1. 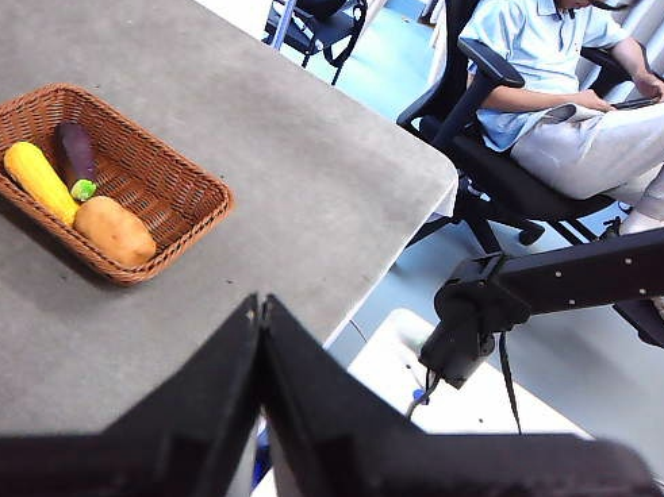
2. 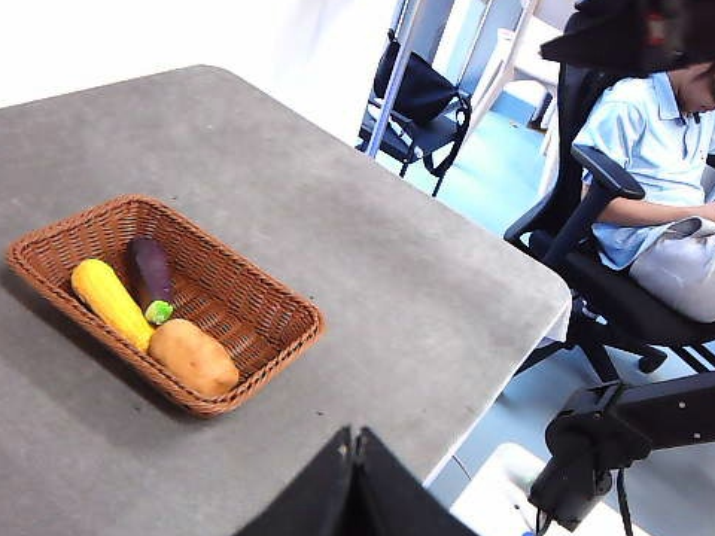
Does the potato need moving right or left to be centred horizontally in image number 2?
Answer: right
